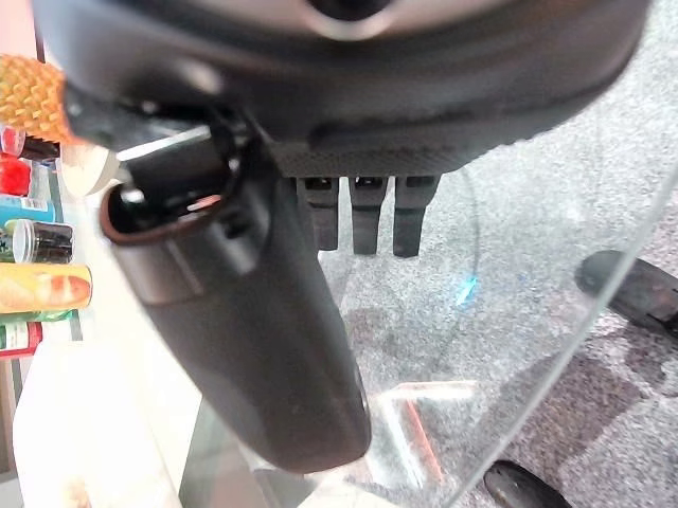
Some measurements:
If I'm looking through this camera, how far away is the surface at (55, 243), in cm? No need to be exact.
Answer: Close to 49cm.
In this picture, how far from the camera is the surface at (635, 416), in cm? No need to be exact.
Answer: I'd estimate 42cm.
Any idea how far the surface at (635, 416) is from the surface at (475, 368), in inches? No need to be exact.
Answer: Just about 8in.
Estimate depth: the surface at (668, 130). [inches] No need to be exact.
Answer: Maybe 17in.
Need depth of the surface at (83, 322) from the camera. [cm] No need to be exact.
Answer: The depth is 50cm.
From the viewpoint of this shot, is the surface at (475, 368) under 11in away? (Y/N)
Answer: N.
